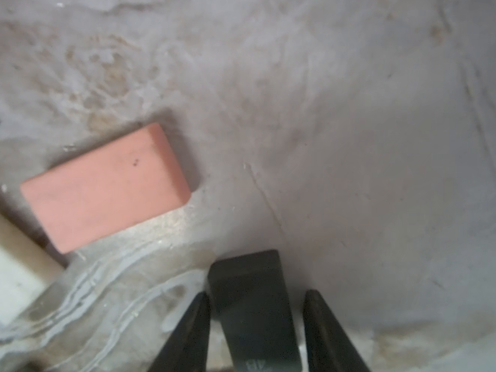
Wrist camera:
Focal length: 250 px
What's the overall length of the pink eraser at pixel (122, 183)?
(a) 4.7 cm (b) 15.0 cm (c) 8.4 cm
a

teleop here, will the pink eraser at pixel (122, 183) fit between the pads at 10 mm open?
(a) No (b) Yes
a

